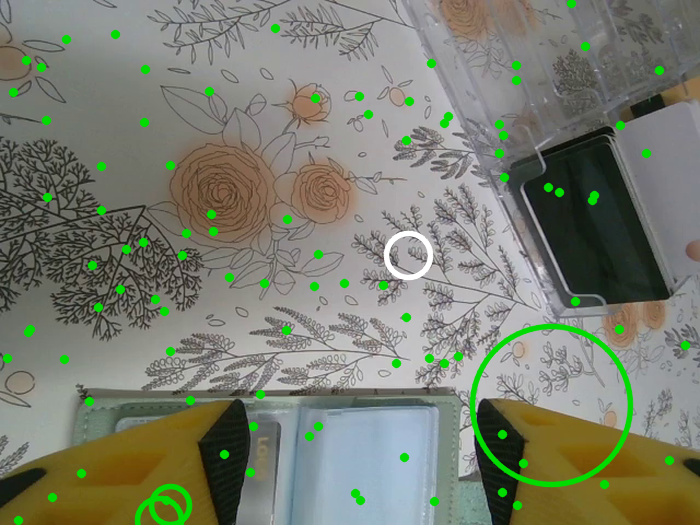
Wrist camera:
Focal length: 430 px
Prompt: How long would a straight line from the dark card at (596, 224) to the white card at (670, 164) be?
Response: 1.6 in.

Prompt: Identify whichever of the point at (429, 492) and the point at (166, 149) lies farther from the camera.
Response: The point at (429, 492).

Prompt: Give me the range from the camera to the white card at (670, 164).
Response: 7.7 in.

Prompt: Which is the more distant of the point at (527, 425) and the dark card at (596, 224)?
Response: The dark card at (596, 224).

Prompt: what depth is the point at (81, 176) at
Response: 5.7 in.

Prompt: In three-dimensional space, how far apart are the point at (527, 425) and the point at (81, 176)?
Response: 6.0 in.

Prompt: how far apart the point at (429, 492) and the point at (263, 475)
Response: 3.3 in.

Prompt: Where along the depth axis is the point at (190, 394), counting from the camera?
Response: 6.1 in.

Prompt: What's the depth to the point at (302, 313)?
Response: 7.0 in.

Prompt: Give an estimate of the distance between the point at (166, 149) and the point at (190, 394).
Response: 3.6 in.

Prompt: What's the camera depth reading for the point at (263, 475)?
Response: 6.1 in.

